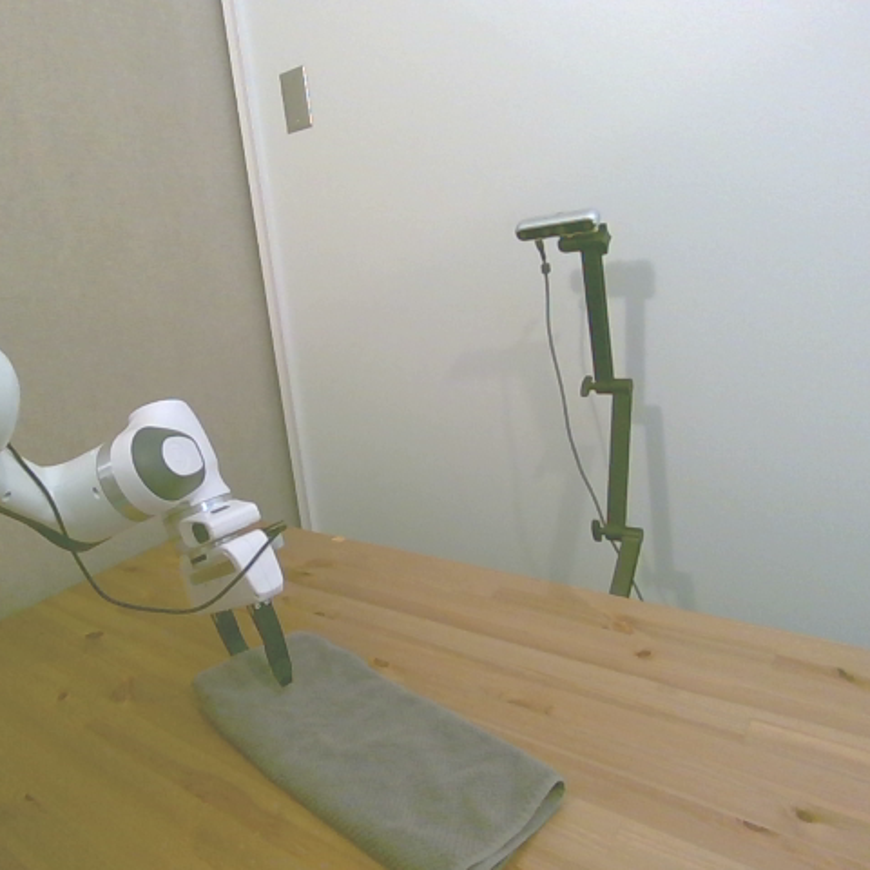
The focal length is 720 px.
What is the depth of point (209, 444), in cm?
84.9
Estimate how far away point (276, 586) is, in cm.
76.7
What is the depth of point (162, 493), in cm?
73.4
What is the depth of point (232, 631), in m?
0.872
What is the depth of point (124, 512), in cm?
74.3
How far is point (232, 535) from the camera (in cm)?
78.1
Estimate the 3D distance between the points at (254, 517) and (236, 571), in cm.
6.2
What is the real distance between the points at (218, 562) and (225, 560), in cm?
2.1
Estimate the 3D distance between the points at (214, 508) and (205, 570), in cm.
8.7
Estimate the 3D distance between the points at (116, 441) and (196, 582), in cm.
22.7
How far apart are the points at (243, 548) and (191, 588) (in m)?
0.173
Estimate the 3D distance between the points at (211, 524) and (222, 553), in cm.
3.9
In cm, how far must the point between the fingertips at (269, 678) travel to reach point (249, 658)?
4.7
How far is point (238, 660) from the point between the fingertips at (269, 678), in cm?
5.1
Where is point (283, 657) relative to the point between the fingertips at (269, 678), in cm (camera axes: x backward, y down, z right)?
3.8, -3.7, 1.9
